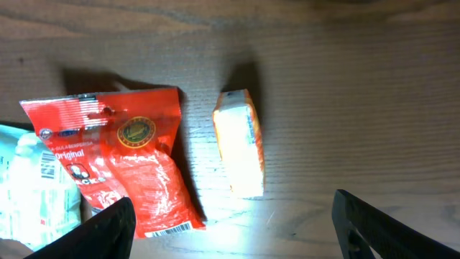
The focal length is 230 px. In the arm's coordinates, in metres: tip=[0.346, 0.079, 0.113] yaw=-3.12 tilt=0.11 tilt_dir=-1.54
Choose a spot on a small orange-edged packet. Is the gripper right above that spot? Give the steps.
Small orange-edged packet: pixel (237, 126)
Where the gripper would land: (228, 146)
Error right in the picture ≈ 0.006 m
Error up in the picture ≈ 0.015 m
Picture right, in the arm's axes = (cos(yaw), sin(yaw)) = (cos(-3.12), sin(-3.12)) = (-1.000, -0.022)
Picture up, in the arm's axes = (-sin(yaw), cos(yaw)) = (0.022, -1.000)
Move = error right * picture right + error up * picture up = 0.006 * (-1.000, -0.022) + 0.015 * (0.022, -1.000) = (-0.006, -0.015) m
Target = tip + move = (0.346, 0.079) + (-0.006, -0.015) = (0.340, 0.064) m
Length of the move = sqrt((-0.006)^2 + (-0.015)^2) = 0.016 m
Lined up (within 0.02 m)? 0.016 < 0.02, so yes
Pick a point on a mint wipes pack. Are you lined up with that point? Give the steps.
Mint wipes pack: pixel (39, 190)
Where the gripper would land: (228, 146)
Error right in the picture ≈ -0.172 m
Error up in the picture ≈ -0.057 m
Picture right, in the arm's axes = (cos(yaw), sin(yaw)) = (cos(-3.12), sin(-3.12)) = (-1.000, -0.022)
Picture up, in the arm's axes = (-sin(yaw), cos(yaw)) = (0.022, -1.000)
Move = error right * picture right + error up * picture up = -0.172 * (-1.000, -0.022) + (-0.057) * (0.022, -1.000) = (0.171, 0.061) m
Target = tip + move = (0.346, 0.079) + (0.171, 0.061) = (0.517, 0.140) m
Length of the move = sqrt(0.171^2 + 0.061^2) = 0.182 m
Lined up (within 0.02 m)? 0.182 >= 0.02, so no
